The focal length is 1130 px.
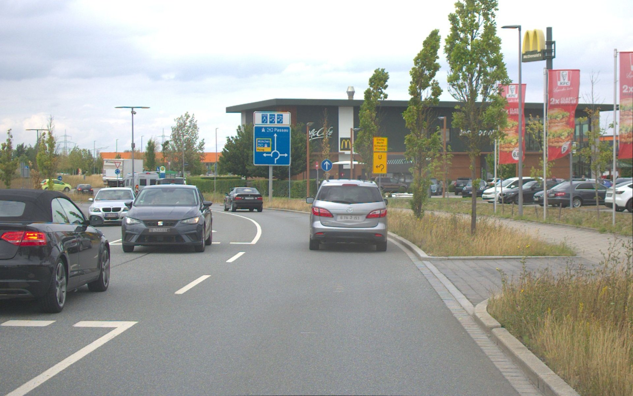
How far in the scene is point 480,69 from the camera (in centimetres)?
2631

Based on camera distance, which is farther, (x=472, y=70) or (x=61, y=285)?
(x=472, y=70)

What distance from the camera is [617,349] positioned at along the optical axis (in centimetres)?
850

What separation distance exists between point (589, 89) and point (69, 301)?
39389mm

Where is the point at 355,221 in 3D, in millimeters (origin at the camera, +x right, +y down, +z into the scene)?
(894, 590, 24296)

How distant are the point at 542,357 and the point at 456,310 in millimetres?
4401

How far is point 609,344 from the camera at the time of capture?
8.73 m

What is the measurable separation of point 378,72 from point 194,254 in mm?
24741

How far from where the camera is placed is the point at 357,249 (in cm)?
2592

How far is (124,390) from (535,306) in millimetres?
5000

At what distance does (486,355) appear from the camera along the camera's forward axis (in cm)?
1022

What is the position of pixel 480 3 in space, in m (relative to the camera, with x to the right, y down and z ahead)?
(3.90, -4.44, 26.54)

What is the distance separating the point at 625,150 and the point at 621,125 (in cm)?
461

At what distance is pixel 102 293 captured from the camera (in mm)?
15319

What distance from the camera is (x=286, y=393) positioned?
8182 mm

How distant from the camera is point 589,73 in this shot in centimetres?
4881

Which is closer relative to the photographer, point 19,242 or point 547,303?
point 547,303

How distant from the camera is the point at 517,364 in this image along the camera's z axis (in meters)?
9.69

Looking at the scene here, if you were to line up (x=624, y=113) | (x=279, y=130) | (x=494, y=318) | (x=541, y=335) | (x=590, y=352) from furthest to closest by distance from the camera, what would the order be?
(x=279, y=130) → (x=624, y=113) → (x=494, y=318) → (x=541, y=335) → (x=590, y=352)

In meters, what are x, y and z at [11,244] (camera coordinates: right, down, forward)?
(-3.27, 0.54, 12.19)

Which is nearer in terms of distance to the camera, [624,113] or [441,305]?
[441,305]

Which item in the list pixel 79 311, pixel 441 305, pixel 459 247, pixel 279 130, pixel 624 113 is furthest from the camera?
pixel 279 130

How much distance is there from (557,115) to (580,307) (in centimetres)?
3961
